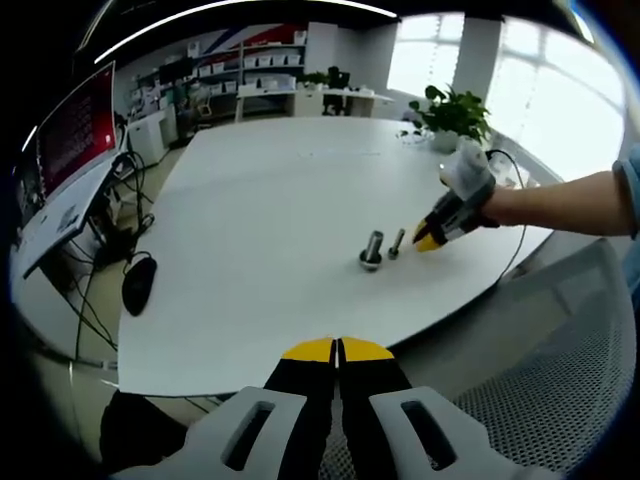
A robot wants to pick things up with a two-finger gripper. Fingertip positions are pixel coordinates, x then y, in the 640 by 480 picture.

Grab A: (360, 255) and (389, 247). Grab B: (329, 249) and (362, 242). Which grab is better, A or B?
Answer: A

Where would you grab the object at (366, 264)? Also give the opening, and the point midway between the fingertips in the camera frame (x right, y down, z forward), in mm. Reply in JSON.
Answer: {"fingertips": [[357, 254], [389, 244]], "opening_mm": 59, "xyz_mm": [63, 9, 321]}

